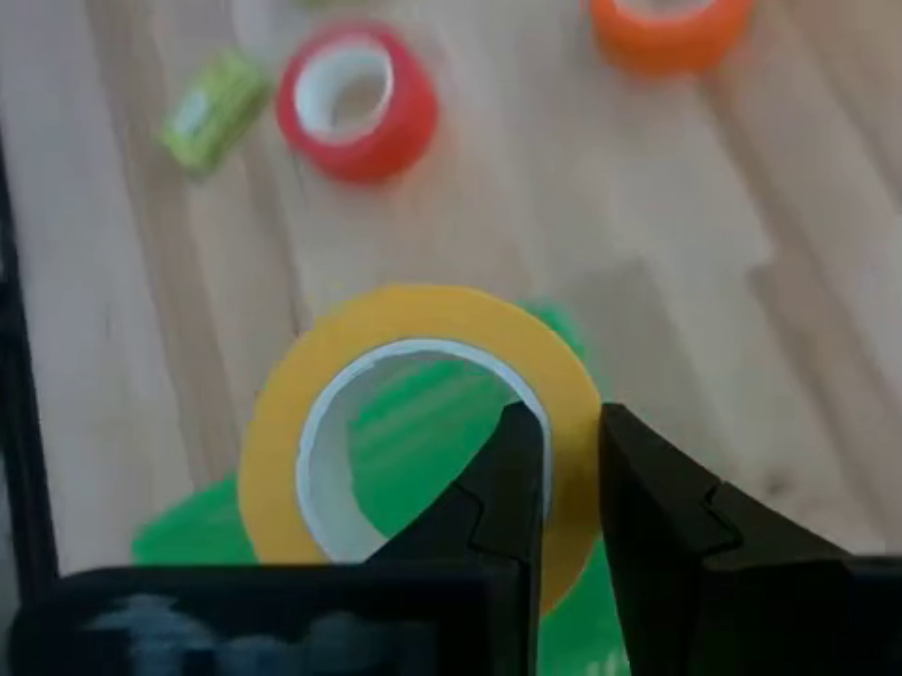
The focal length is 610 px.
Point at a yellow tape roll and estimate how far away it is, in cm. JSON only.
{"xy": [401, 322], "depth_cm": 11.0}
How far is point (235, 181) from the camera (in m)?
0.28
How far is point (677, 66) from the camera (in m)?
0.23
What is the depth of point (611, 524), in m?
0.09
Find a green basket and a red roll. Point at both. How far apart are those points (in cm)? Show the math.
Green basket: at (200, 536), depth ≈ 19.7 cm
Red roll: at (367, 149), depth ≈ 23.7 cm
Difference across the image ≈ 14.5 cm
Depth difference = 23.7 - 19.7 = 4.0 cm
Straight-line distance = sqrt(difference across the image^2 + depth difference^2) = sqrt(14.5^2 + 4.0^2) = 15.0 cm
